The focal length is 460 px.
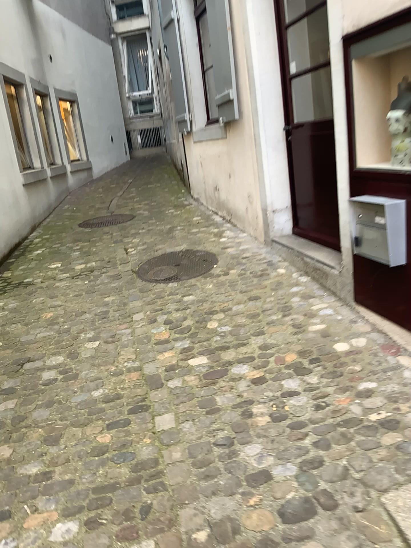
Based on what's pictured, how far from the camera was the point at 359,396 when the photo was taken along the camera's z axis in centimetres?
205

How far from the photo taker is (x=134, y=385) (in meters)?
2.38

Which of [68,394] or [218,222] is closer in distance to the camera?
[68,394]

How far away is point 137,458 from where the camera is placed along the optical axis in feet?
6.23

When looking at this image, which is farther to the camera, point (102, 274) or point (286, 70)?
point (102, 274)

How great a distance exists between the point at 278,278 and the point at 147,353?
1.19m

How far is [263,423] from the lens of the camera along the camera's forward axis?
6.49 ft

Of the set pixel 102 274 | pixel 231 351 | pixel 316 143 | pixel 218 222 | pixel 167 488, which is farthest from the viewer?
pixel 218 222

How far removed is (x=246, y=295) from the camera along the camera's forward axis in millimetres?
3148

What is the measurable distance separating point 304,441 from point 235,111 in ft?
10.3

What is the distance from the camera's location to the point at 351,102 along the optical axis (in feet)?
7.91

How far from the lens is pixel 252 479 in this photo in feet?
5.64

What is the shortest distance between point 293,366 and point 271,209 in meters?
1.88

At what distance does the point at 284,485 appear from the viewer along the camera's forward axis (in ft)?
5.49

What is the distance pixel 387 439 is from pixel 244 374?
2.47ft

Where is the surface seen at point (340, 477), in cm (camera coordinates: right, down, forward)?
(50, 77, 167)

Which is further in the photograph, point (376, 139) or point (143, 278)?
point (143, 278)

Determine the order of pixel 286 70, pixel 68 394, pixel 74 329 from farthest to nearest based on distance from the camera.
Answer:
pixel 286 70 > pixel 74 329 > pixel 68 394

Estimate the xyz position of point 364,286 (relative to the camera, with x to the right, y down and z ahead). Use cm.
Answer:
(92, 11, 263)

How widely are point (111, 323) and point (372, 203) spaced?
1789mm

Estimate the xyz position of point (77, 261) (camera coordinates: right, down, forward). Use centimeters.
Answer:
(-121, -6, 432)

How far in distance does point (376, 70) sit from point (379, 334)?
4.60ft

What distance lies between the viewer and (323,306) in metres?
2.86
